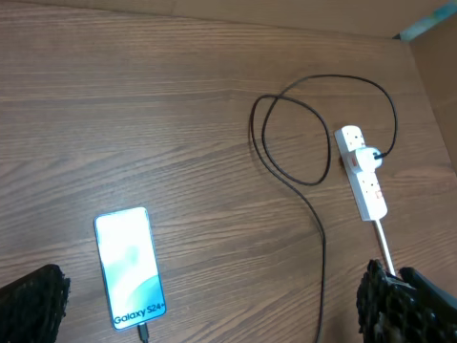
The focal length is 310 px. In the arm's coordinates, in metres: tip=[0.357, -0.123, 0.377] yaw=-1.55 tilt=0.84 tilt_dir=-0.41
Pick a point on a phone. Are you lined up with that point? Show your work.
Phone: at (133, 281)
Spot straight below the gripper: (98, 267)
Error right in the picture ≈ 0.049 m
Error up in the picture ≈ -0.018 m
Picture right, in the arm's axes = (cos(yaw), sin(yaw)) = (cos(-1.55), sin(-1.55)) = (0.021, -1.000)
Picture up, in the arm's axes = (-sin(yaw), cos(yaw)) = (1.000, 0.021)
Move = error right * picture right + error up * picture up = 0.049 * (0.021, -1.000) + (-0.018) * (1.000, 0.021) = (-0.017, -0.049) m
New position = tip + move = (0.357, -0.123) + (-0.017, -0.049) = (0.340, -0.172) m
Length of the move = sqrt((-0.017)^2 + (-0.049)^2) = 0.052 m
Lined up (within 0.02 m)? 0.052 >= 0.02, so no
